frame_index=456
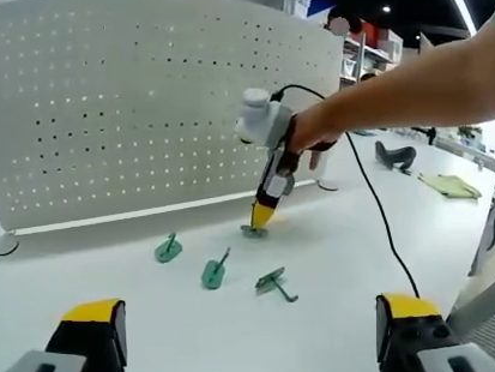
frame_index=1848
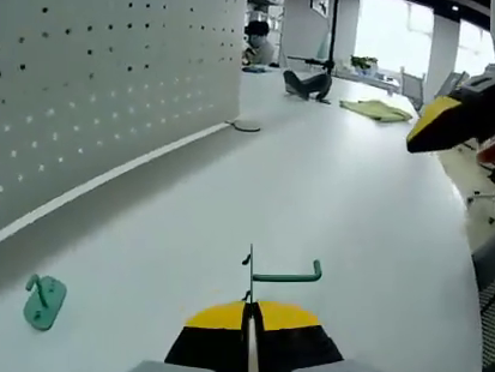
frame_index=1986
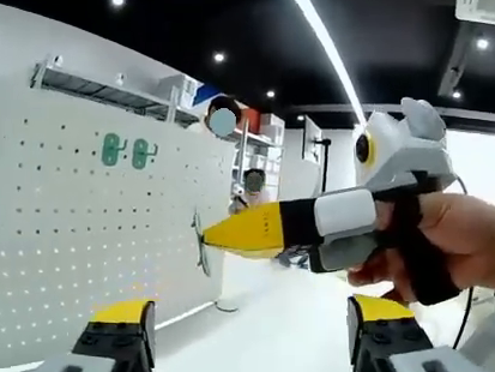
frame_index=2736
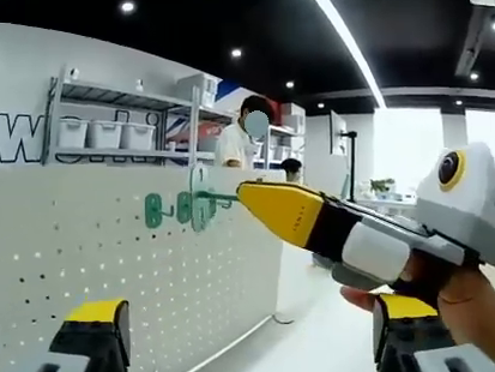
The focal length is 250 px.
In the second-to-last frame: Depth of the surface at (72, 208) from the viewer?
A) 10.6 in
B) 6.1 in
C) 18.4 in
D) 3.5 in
A
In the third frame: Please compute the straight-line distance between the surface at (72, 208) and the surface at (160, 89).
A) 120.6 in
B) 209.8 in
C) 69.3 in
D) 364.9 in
A
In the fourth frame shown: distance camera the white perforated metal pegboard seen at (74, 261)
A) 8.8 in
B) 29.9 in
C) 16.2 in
A
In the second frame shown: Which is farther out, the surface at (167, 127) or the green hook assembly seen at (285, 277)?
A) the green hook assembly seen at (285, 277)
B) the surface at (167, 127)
B
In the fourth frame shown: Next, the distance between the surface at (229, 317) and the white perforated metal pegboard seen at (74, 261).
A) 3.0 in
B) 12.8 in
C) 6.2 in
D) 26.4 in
B
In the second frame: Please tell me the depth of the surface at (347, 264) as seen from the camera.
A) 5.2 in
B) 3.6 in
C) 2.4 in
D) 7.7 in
D
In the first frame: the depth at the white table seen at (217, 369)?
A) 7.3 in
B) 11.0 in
A
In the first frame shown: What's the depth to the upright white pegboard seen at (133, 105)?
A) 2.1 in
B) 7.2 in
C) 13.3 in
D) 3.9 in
C
